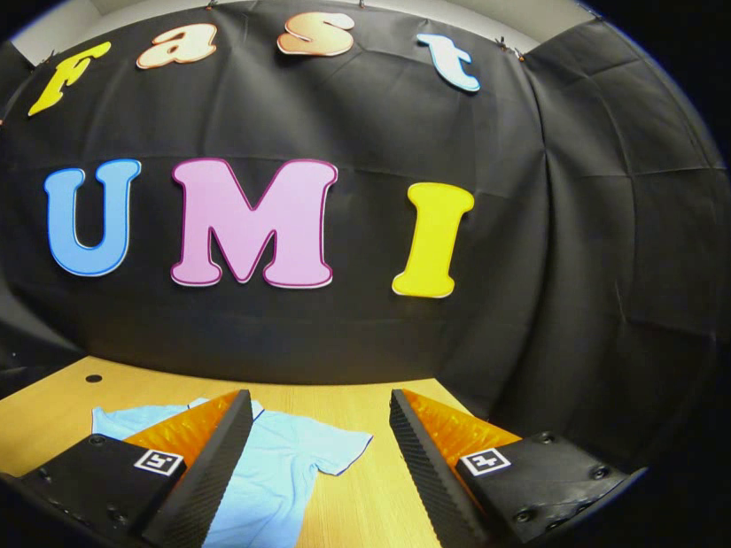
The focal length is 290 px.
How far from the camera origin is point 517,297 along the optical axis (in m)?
0.724

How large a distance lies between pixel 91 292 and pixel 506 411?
1.256 metres

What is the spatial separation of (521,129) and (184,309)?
3.431 ft

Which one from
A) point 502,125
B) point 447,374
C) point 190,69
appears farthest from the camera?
point 447,374

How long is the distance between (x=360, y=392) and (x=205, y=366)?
1.360 ft

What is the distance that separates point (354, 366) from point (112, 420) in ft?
2.012

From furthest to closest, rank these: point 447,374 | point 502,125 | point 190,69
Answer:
point 447,374 > point 502,125 > point 190,69

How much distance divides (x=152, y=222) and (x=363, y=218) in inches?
18.20

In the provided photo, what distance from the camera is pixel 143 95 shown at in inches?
15.05

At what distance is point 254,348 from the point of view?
2.045ft

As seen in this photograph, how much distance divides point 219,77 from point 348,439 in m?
0.923

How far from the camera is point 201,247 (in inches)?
20.21

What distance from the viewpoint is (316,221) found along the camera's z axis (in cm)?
56.9

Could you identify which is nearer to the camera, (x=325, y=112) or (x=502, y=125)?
(x=325, y=112)

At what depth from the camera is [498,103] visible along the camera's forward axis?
0.599m

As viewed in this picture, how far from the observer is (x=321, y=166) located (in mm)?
543

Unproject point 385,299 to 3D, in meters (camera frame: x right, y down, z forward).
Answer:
(0.048, 0.067, 0.655)

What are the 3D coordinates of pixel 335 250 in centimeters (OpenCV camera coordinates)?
(-6.3, -5.7, 59.7)

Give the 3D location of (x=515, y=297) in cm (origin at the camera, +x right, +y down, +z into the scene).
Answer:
(42.6, 7.4, 72.2)

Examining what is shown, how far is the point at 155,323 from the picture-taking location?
543 millimetres

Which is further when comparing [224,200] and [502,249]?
[502,249]

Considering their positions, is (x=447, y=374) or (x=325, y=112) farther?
(x=447, y=374)

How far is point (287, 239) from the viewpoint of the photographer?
22.15 inches
